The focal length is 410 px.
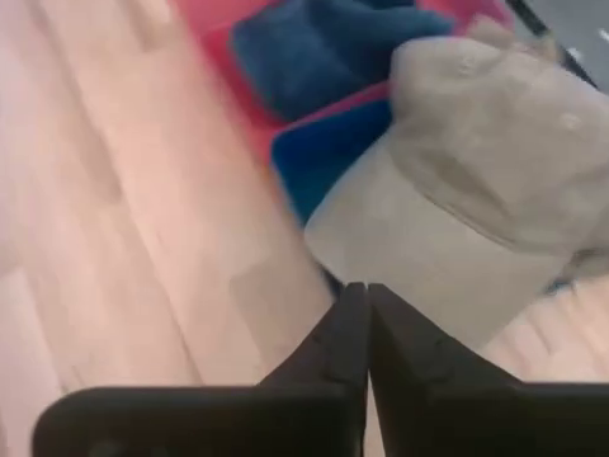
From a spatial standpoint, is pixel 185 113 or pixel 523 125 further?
pixel 185 113

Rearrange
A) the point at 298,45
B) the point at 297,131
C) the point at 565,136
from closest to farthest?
the point at 565,136 → the point at 297,131 → the point at 298,45

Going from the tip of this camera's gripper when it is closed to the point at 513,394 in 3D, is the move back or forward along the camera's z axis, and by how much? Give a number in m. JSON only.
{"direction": "back", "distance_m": 0.070}

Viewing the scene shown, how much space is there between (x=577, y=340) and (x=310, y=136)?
0.900ft

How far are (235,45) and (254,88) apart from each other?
0.047m

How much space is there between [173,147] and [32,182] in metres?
0.120

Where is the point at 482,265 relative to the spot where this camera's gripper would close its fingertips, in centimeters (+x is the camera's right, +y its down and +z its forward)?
(8.3, 0.1, 11.6)

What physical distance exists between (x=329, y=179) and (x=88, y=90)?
0.799 ft

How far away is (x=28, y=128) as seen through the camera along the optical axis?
0.381 meters

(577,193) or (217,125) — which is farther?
(217,125)

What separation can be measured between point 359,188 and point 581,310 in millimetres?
231

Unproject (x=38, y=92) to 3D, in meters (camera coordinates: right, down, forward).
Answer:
(-0.244, -0.126, 0.394)

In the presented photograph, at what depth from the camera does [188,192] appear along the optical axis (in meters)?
0.362

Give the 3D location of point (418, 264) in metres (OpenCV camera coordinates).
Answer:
(0.066, 0.021, 0.235)

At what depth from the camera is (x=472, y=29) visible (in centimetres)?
29.7

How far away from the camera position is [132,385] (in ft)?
1.017

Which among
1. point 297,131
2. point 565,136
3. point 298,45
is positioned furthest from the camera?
point 298,45

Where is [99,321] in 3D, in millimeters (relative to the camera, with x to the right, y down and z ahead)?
(-157, 72, 325)

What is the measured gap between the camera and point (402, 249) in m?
0.238

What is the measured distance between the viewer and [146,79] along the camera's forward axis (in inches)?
15.75

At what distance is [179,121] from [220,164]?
0.059 m

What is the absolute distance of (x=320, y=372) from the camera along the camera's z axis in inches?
2.41

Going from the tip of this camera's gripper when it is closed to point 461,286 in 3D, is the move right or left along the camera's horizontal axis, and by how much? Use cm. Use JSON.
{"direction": "right", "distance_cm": 7.2}

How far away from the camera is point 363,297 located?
9.4 cm

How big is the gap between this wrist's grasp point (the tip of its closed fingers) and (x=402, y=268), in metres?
0.136

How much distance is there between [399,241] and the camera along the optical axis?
0.239m

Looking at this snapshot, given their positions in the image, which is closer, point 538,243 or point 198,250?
point 538,243
